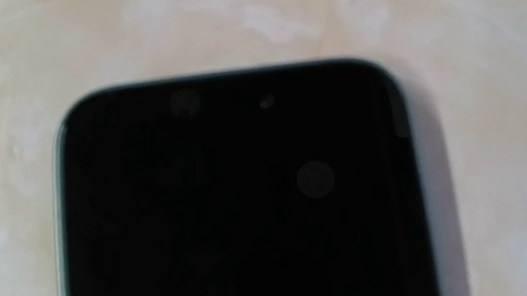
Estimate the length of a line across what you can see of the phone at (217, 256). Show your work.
Real size ≈ 7.1 cm
Endpoints: (59, 269), (427, 240)
Size in the image = √((427 − 59)² + (269 − 240)²) = 369 px
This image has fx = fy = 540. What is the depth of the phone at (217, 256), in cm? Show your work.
Distance from the camera = focal length × real size / size in the image = 540 × 7.1 / 369 = 10.4 cm
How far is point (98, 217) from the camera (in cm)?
10.1
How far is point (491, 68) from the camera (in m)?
0.116
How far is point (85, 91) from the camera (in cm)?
11.8
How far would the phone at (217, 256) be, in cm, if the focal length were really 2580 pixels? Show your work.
Distance from the camera = focal length × real size / size in the image = 2580 × 7.1 / 369 = 49.6 cm
